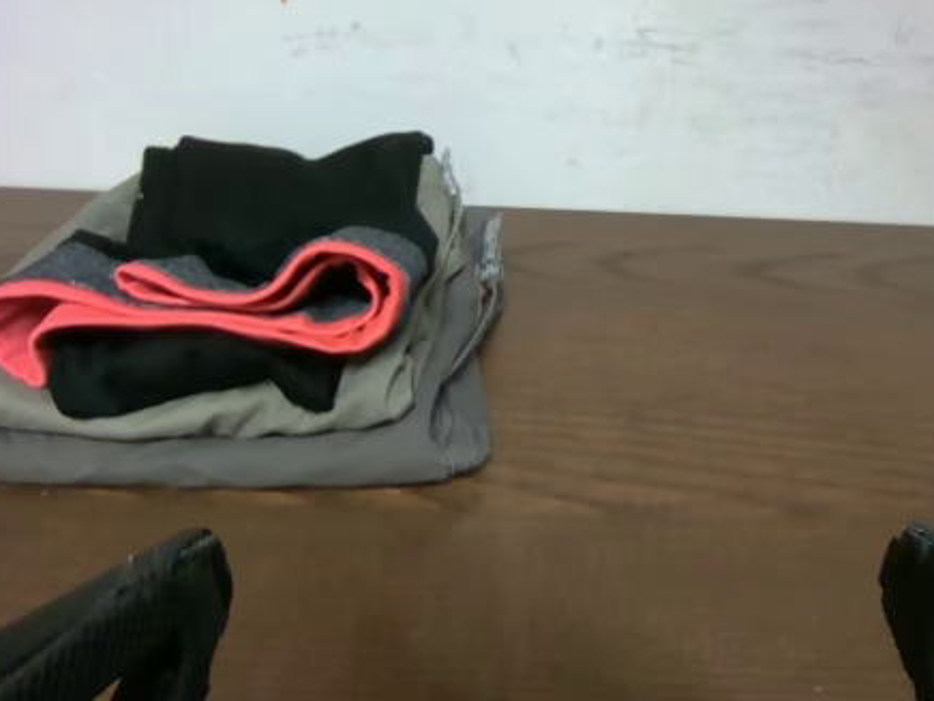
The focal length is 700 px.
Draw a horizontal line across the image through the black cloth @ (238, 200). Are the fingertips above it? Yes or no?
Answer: No
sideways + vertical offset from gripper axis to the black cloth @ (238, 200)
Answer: Left by 18.0 cm, down by 4.1 cm
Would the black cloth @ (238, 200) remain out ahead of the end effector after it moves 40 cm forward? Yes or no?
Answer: No
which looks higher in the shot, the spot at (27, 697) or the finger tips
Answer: The finger tips
